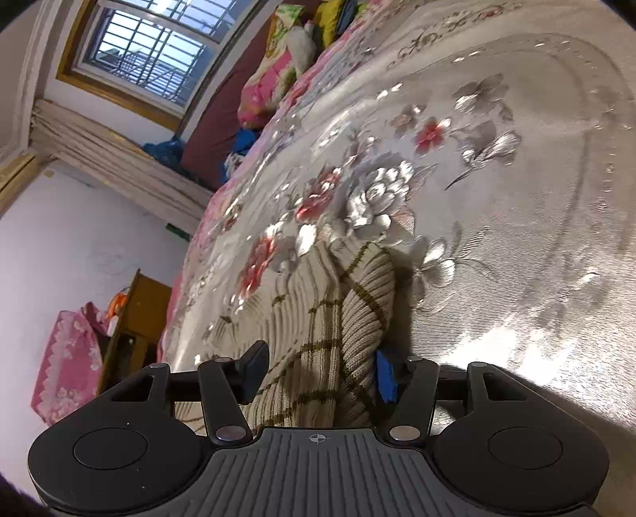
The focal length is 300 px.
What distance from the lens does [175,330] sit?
788mm

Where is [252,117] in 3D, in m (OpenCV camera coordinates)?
(-0.373, -0.888, 1.474)

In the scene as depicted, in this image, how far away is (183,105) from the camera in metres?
1.97

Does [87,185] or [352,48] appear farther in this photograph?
[87,185]

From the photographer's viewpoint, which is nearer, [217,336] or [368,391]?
[368,391]

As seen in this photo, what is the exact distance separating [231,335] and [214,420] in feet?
0.91

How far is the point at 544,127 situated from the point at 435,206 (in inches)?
3.45

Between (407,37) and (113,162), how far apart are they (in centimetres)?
244.1

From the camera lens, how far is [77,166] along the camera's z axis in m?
1.80

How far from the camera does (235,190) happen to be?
2.700 feet

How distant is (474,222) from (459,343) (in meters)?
0.07

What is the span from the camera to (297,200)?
14.27 inches

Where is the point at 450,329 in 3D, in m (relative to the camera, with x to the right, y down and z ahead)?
(0.062, 0.025, 0.129)

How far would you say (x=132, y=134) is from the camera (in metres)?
1.91

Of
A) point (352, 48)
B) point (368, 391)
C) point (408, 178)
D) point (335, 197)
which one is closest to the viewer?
point (368, 391)

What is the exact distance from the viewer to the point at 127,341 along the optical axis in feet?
4.13

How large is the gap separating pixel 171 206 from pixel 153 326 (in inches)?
44.89

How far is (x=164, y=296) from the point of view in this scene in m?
1.51

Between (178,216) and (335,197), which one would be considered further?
(178,216)

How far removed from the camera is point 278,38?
1.27 m

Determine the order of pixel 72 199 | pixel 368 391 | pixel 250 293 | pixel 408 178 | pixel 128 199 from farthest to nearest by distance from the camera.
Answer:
pixel 128 199 → pixel 72 199 → pixel 250 293 → pixel 408 178 → pixel 368 391

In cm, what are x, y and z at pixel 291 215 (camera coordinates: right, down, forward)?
(-3.4, -7.5, 35.9)

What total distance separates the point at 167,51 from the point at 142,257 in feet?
5.62
